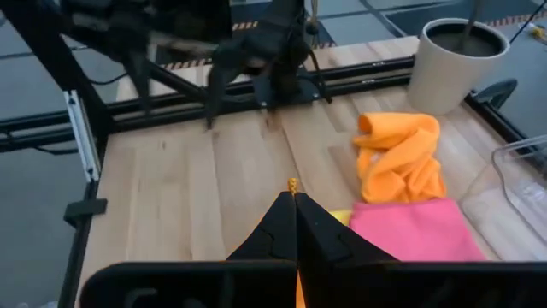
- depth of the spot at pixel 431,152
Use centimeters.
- Roughly 42.6 cm
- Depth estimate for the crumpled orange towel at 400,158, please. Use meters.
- Roughly 0.416 m
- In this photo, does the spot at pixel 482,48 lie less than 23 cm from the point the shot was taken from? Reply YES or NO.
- NO
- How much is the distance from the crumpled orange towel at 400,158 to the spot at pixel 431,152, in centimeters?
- Roughly 5.5 cm
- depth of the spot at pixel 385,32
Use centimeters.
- Roughly 245.8 cm
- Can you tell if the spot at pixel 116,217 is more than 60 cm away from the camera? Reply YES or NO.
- NO
